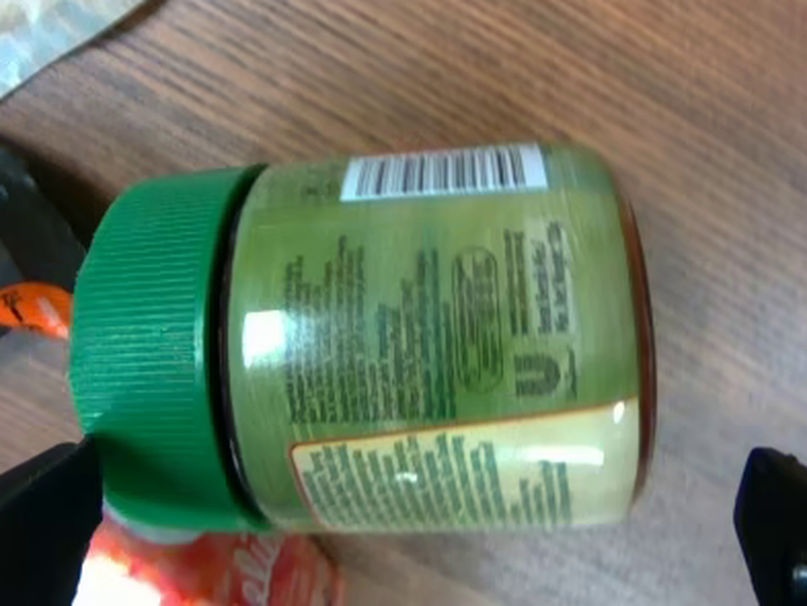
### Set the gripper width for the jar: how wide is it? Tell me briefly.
To grasp the jar, the gripper must open about 55 millimetres.

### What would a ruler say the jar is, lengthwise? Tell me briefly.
Lengthwise, the jar comes in at around 80 millimetres.

